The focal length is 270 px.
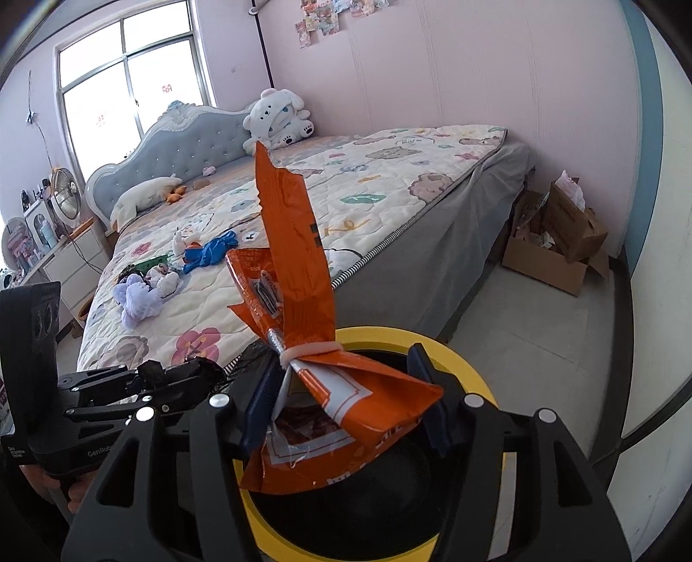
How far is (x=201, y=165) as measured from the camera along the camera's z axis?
192.7 centimetres

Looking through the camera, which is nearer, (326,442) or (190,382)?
(326,442)

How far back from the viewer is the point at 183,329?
0.327m

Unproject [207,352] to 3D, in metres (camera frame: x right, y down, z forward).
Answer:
(-0.175, 0.089, 0.290)

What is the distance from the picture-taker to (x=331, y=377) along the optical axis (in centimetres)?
8.5

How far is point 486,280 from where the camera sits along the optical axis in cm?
111.6

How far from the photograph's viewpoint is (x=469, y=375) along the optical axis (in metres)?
0.235

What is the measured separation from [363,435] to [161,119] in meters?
2.633

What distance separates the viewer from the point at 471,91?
3.557ft

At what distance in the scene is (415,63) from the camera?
1.189 metres

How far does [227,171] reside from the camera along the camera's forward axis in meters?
1.724

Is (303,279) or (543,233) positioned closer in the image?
(303,279)

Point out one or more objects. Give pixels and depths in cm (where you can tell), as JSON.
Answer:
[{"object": "orange snack wrapper", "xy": [297, 277], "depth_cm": 9.3}, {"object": "pale band", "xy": [312, 350]}]

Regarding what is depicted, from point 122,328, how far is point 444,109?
5.782ft

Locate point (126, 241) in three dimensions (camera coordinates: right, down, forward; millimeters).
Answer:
(-1076, -193, 946)

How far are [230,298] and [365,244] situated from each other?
0.739 ft

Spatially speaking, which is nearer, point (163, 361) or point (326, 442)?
point (326, 442)

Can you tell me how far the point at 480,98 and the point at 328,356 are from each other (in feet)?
5.277
